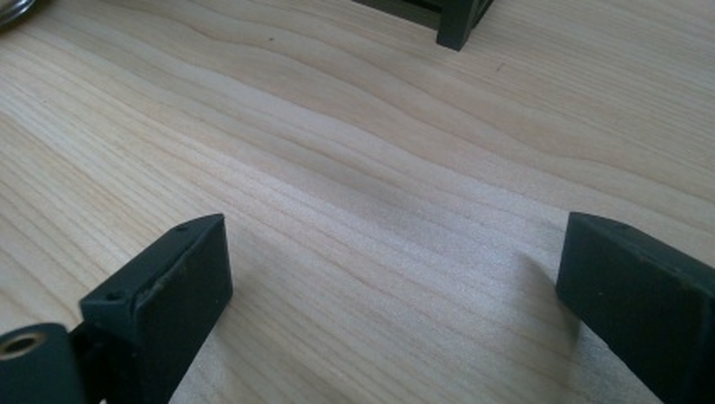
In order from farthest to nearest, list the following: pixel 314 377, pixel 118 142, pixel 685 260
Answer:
pixel 118 142, pixel 314 377, pixel 685 260

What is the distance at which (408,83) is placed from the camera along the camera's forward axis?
0.590 feet

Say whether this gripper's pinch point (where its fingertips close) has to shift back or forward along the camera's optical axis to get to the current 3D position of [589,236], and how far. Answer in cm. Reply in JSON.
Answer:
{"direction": "back", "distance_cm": 2.7}

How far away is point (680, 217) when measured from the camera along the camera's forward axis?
0.464 ft

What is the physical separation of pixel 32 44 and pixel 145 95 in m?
0.084

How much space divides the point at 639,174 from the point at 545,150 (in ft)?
0.125

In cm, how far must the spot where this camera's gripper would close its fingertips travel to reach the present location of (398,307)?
3.5

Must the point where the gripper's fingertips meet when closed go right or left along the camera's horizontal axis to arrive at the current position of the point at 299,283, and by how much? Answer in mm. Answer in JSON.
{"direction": "left", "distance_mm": 30}

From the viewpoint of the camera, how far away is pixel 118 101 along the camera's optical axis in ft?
0.589

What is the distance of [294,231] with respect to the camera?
14.4cm

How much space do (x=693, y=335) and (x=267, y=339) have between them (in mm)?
111

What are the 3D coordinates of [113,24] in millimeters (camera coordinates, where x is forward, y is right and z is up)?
(209, -140, 102)

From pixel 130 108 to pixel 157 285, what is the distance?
0.149 m

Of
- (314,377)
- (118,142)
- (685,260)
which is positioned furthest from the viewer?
(118,142)

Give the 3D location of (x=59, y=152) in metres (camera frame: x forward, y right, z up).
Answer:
(0.165, -0.135, 0.023)

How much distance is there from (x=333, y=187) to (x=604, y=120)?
0.127 metres

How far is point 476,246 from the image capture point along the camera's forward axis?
139 millimetres

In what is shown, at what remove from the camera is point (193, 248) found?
0.248 ft

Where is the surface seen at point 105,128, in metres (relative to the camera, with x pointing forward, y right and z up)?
(0.171, -0.119, 0.035)

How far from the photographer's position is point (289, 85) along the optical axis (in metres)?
0.181

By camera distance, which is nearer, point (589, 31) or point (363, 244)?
point (363, 244)

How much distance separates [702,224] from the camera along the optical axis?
0.140 meters

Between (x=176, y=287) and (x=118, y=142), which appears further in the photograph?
(x=118, y=142)

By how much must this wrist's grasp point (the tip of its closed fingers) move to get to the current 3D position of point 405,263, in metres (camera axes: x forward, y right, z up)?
(0.024, 0.009, -0.016)

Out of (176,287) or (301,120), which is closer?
(176,287)

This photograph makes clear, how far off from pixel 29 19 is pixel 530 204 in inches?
11.40

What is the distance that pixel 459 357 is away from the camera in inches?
4.74
